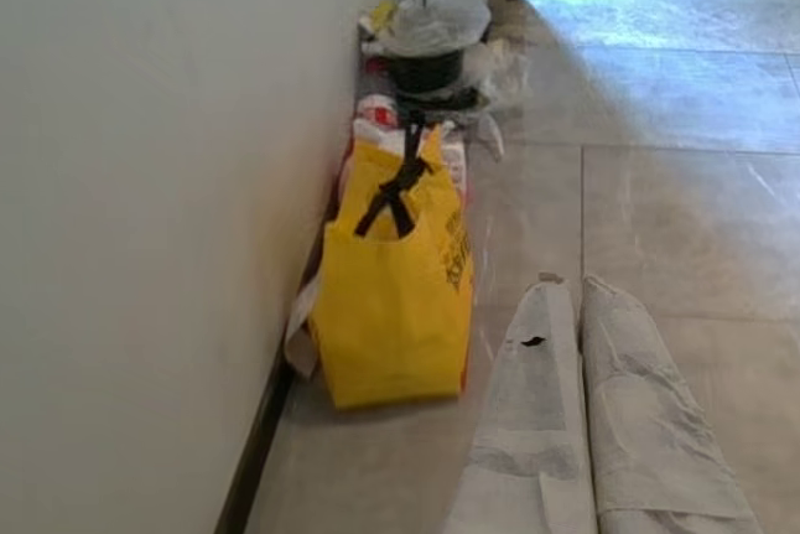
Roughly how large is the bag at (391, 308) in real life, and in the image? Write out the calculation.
Physical size: about 30.8 cm
Edges: (374, 146), (402, 400)
Size in the image = sqrt((402 - 374)^2 + (400 - 146)^2) = 256 px
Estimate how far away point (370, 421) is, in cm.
97.9
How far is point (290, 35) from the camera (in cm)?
99.8
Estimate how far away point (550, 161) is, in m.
1.37
